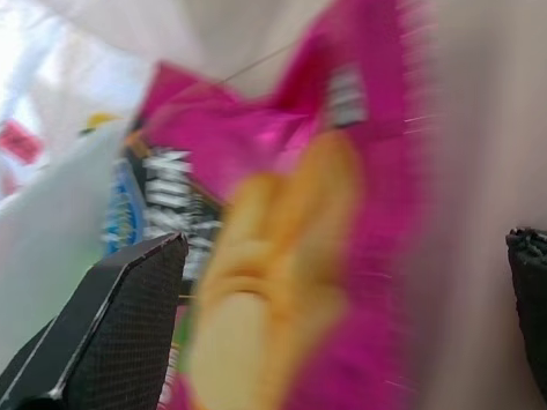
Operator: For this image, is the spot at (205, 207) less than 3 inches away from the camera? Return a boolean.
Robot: false
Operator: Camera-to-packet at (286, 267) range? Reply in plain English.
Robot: The estimated depth of the packet at (286, 267) from the camera is 4.5 inches.
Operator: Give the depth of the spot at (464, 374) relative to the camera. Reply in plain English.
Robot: From where the picture was taken, the spot at (464, 374) is about 3.4 inches away.
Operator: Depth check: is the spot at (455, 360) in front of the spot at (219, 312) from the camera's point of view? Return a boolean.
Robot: true
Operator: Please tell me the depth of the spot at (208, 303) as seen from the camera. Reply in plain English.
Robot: The distance from the camera to the spot at (208, 303) is 5.4 inches.
